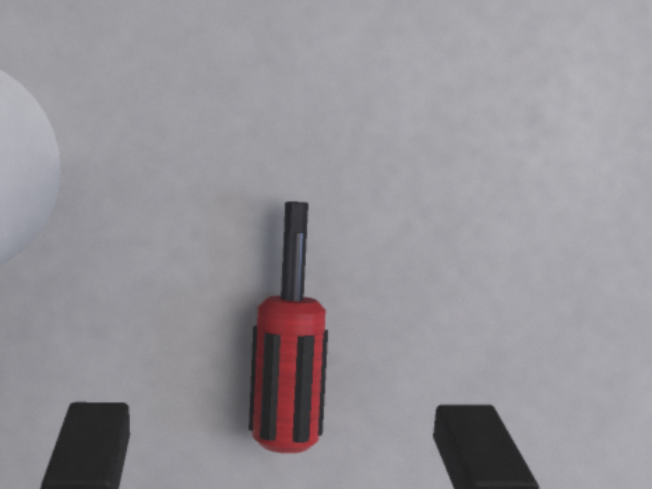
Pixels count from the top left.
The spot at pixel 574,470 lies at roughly 0.312m from the camera.
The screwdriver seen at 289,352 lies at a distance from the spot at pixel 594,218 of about 0.119m.
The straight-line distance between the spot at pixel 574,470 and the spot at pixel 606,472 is 0.012m.
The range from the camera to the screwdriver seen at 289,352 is 0.270m.
